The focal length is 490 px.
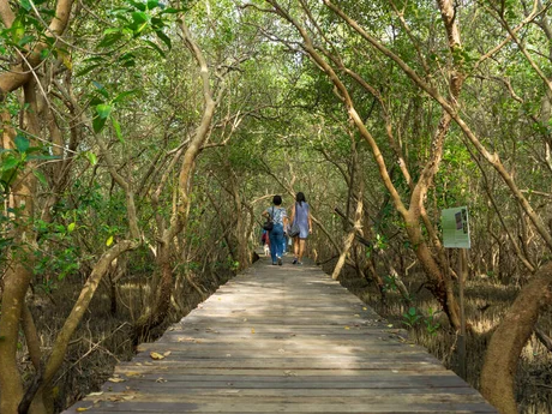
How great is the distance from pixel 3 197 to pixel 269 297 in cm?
375

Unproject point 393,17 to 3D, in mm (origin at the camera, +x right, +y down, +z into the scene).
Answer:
(1514, -2455, 6379)

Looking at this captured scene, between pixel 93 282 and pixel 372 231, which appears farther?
pixel 372 231

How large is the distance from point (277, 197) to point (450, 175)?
391 centimetres

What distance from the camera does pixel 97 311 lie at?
9.08 meters

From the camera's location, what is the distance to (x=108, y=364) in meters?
6.22

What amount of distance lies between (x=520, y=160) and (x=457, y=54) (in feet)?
17.8

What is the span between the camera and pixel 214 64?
25.5 feet

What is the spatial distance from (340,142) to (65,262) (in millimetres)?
7155

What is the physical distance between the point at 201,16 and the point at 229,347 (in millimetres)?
5691

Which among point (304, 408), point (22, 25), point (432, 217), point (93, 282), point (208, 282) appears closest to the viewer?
point (22, 25)

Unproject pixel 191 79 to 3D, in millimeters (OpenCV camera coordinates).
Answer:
(-1392, -2091, 8051)

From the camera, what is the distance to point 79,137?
6.04 m

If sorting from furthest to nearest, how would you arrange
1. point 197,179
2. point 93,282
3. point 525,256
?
point 197,179 → point 525,256 → point 93,282

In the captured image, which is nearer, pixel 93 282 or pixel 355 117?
pixel 93 282

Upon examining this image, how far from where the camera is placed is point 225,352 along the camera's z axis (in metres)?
3.63

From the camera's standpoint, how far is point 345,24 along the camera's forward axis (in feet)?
24.5

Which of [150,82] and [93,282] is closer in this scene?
[93,282]

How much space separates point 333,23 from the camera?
25.5 feet

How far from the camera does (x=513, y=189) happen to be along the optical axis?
383 cm

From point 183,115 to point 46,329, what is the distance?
3.91 m

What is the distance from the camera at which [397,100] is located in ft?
22.8

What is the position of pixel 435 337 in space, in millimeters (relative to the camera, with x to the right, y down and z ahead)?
(2287, 1883, 7097)
